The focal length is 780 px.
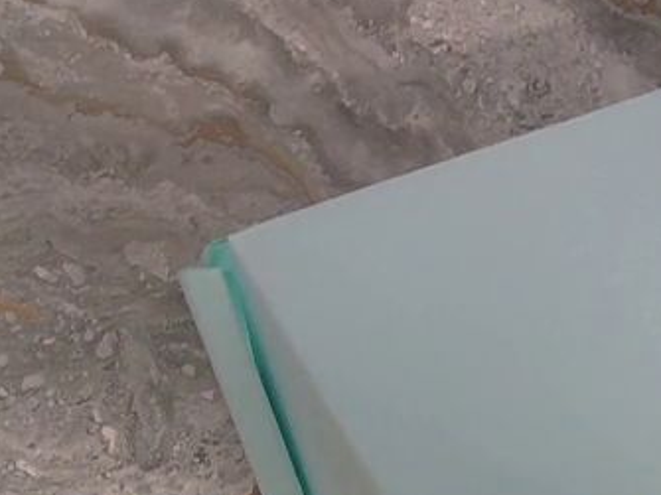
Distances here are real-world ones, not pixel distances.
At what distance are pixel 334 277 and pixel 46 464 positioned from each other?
78 millimetres

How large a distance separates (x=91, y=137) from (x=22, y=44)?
0.97 inches

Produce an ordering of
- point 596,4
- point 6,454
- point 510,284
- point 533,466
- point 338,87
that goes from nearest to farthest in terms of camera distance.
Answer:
point 533,466
point 510,284
point 6,454
point 338,87
point 596,4

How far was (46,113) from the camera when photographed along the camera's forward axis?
0.17 m

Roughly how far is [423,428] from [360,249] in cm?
3.6

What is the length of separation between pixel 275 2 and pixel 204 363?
88mm

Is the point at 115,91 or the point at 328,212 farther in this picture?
the point at 115,91

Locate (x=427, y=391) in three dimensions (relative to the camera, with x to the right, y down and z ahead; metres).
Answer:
(0.015, 0.022, 0.116)

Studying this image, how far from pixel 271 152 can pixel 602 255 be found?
0.08 metres

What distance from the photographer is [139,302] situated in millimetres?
172

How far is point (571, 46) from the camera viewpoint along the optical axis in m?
0.21

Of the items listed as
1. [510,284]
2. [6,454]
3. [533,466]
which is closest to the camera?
[533,466]

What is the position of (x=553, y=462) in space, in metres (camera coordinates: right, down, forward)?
(0.032, 0.030, 0.107)

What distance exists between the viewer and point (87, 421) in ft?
0.54

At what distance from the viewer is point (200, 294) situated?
0.500 feet

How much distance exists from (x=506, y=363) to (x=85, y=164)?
0.10 meters

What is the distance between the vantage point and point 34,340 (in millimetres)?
165

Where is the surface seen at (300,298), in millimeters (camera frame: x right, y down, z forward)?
(-5, 9, 128)

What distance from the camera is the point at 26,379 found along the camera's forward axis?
16.4cm

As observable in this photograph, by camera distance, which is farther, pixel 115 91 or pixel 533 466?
pixel 115 91

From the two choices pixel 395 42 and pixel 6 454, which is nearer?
pixel 6 454

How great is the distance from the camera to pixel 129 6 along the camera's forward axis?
18.1 cm

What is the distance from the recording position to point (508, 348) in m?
0.12
